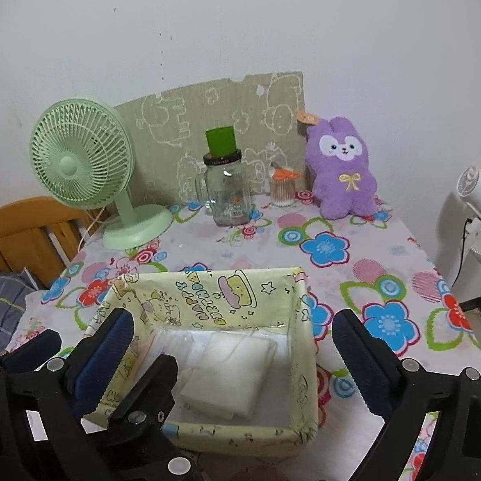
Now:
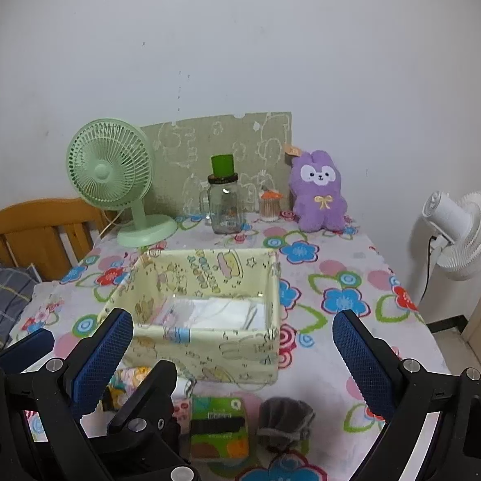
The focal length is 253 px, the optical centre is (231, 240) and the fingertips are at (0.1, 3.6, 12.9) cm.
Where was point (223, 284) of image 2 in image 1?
[229, 315]
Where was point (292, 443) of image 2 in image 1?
out of view
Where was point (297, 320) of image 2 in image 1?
[331, 357]
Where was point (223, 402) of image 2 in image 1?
out of view
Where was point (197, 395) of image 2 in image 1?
[208, 475]
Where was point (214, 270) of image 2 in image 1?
[215, 299]
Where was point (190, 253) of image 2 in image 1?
[179, 277]
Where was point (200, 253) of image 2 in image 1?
[193, 277]
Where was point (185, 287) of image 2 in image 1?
[179, 318]
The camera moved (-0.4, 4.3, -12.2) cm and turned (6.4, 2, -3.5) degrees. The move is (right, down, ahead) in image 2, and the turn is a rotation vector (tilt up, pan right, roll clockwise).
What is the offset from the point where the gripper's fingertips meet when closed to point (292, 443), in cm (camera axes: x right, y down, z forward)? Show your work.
Match in image 1: out of view, so can't triangulate
Depth by eye ≈ 17.2 cm
Right of the camera ≈ 5.5 cm
Down from the camera ≈ 18.6 cm
Offset = (right, down, depth) − fingertips = (5.5, 18.6, 17.2) − (0.1, 3.6, 12.9) = (5.4, 15.0, 4.3) cm
Between the fingers? no
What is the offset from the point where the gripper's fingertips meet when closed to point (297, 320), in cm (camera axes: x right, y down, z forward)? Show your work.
Match in image 1: (331, 357)
Lens distortion: too large to triangulate
Depth by eye ≈ 35.1 cm
Right of the camera ≈ 9.7 cm
Down from the camera ≈ 11.7 cm
Offset = (right, down, depth) − fingertips = (9.7, 11.7, 35.1) − (0.1, 3.6, 12.9) = (9.6, 8.1, 22.2) cm
Between the fingers? no
